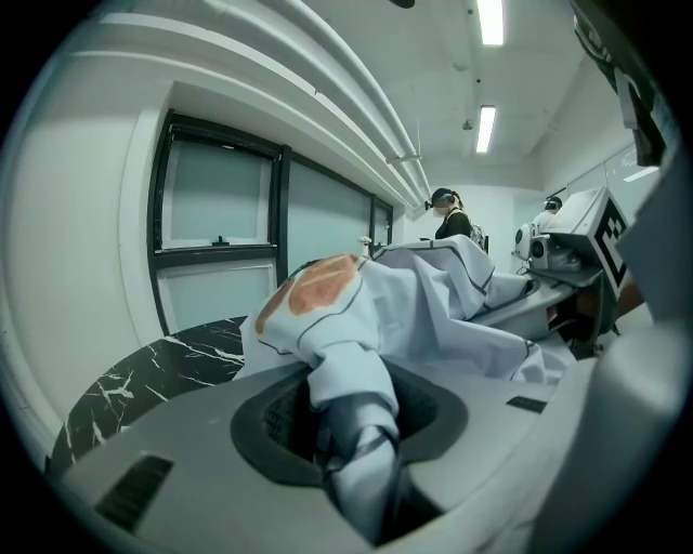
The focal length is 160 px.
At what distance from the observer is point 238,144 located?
2.653ft

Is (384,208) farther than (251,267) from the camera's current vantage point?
Yes

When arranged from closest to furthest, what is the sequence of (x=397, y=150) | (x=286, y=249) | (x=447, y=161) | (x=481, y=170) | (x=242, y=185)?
(x=242, y=185) → (x=286, y=249) → (x=397, y=150) → (x=481, y=170) → (x=447, y=161)

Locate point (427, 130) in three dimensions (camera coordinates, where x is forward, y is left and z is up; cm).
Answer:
(234.4, -159.4, 278.2)

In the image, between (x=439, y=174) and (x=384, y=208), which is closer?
(x=384, y=208)

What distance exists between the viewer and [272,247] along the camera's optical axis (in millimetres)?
1207

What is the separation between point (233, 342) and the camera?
1.170ft

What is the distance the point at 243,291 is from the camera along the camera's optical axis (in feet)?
3.620

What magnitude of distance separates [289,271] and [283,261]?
6.92 inches

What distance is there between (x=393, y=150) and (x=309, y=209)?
110.5 centimetres

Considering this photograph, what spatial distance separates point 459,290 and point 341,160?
66.11 inches

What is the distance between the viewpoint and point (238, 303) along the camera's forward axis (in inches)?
42.74

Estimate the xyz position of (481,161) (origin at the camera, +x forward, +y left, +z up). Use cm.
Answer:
(272.8, -323.5, 266.8)

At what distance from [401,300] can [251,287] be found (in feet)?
4.221

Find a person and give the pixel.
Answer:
[448,218]

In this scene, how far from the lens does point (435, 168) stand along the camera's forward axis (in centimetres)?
338.1

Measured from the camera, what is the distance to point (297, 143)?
106.4 cm

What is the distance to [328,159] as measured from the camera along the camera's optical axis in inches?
53.85

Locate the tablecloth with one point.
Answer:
[352,410]
